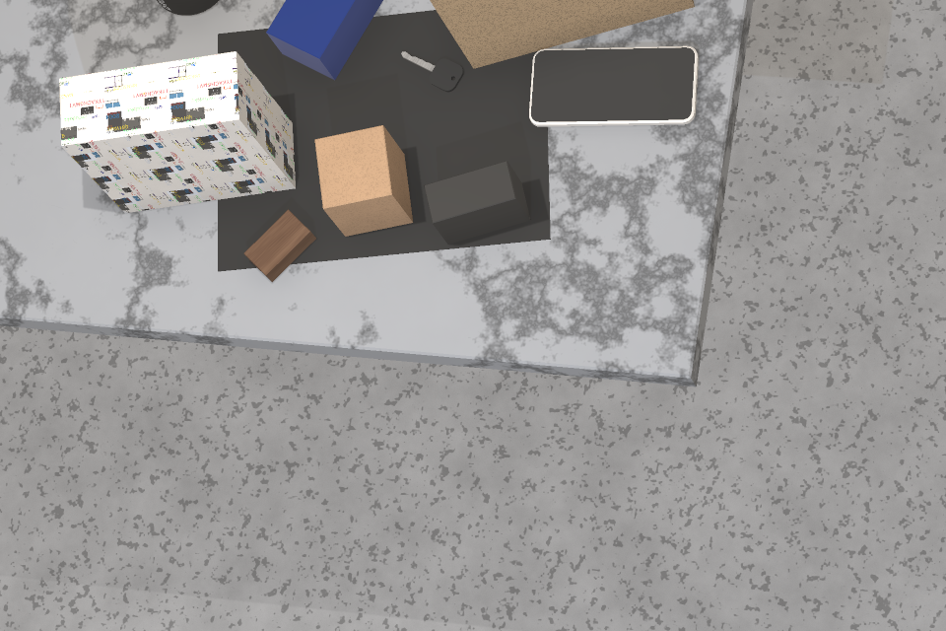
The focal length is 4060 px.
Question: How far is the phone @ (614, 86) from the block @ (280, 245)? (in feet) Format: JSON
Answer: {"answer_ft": 1.0}

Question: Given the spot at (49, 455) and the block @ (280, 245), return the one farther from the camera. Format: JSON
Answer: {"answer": "spot at (49, 455)"}

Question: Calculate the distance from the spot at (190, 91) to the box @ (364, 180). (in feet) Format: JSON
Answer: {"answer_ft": 0.6}

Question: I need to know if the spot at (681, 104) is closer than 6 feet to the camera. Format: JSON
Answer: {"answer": false}

